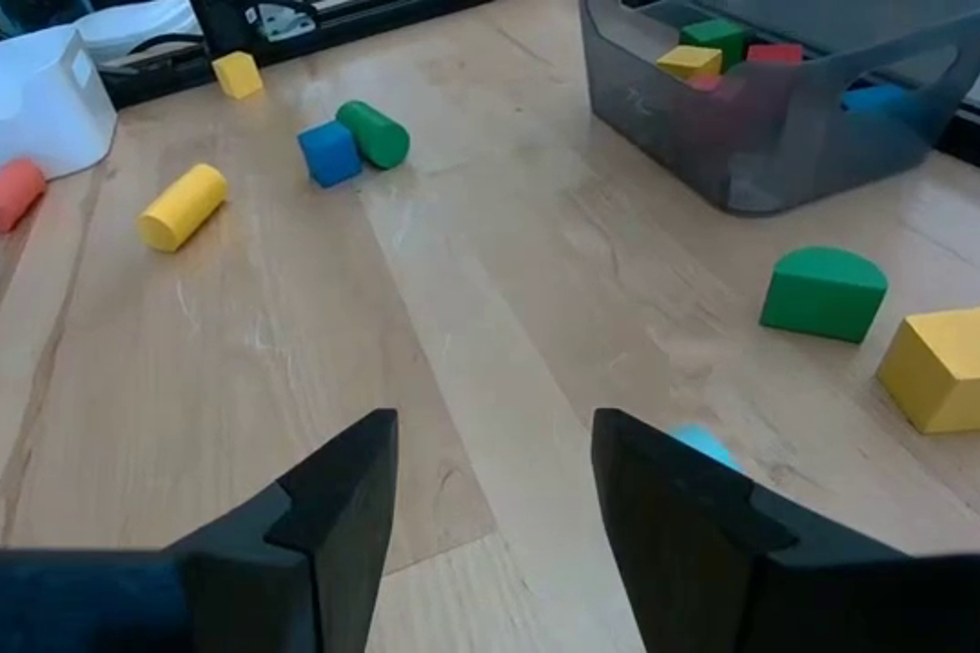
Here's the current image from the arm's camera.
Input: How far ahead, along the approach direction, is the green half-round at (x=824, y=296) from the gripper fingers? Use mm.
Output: 124 mm
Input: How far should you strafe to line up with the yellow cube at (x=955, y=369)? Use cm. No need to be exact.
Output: Right 16 cm
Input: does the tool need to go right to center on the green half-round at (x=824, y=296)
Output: Yes
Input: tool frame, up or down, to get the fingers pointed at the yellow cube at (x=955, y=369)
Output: Down
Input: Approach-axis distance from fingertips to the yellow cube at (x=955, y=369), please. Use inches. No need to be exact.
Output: 3 in
